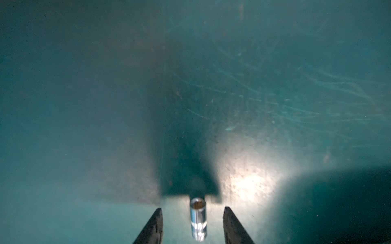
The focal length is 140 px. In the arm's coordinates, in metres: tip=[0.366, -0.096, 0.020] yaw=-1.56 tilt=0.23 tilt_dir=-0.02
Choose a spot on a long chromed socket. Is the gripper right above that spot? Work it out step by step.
Long chromed socket: at (198, 220)
Going straight down, the gripper lands at: (193, 202)
Offset right in the image ≈ 0.003 m
Offset up in the image ≈ -0.010 m
Image right, in the arm's axes = (cos(yaw), sin(yaw)) = (cos(-1.56), sin(-1.56)) = (0.011, -1.000)
Image up, in the arm's axes = (-sin(yaw), cos(yaw)) = (1.000, 0.011)
Move = offset right · image right + offset up · image up = 0.003 · (0.011, -1.000) + (-0.010) · (1.000, 0.011) = (-0.010, -0.003) m
Target = tip + move = (0.366, -0.096) + (-0.010, -0.003) = (0.356, -0.099) m
Length of the move = √((-0.010)² + (-0.003)²) = 0.010 m
Lined up (within 0.02 m)? 0.010 < 0.02, so yes
